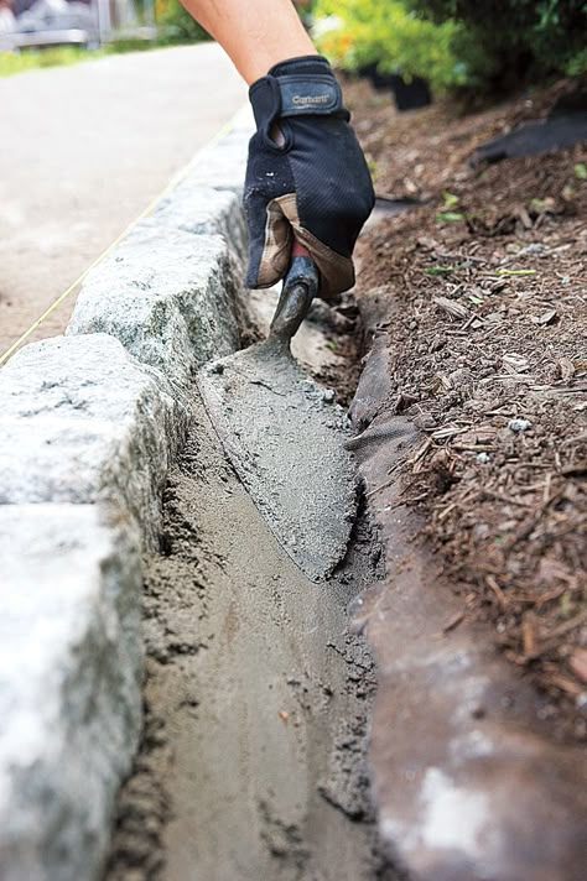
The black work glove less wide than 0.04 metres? No
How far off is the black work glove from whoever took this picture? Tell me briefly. The black work glove sits 1.047 metres from the camera.
